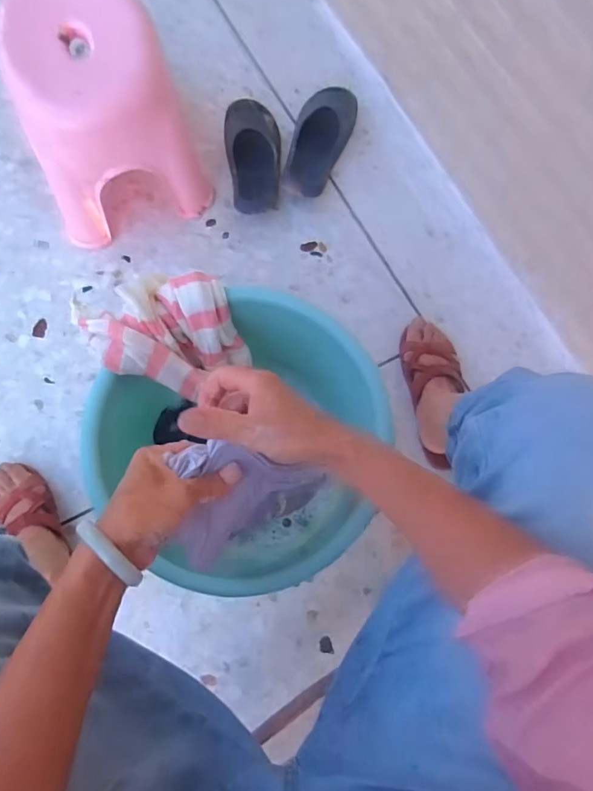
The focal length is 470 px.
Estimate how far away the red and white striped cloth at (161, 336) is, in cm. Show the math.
Edges: (81, 329), (222, 285)
Physical size across the view ≈ 16.1 cm
Apparent size = sqrt((222 - 81)^2 + (329 - 285)^2) = 148 px
Depth = focal length * physical size / apparent size = 470 * 16.1 / 148 = 51.1 cm
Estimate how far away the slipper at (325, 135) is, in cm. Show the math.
Edges: (345, 88), (293, 190)
Physical size across the view ≈ 20.9 cm
Apparent size = sqrt((345 - 293)^2 + (190 - 88)^2) = 114 px
Depth = focal length * physical size / apparent size = 470 * 20.9 / 114 = 86.2 cm
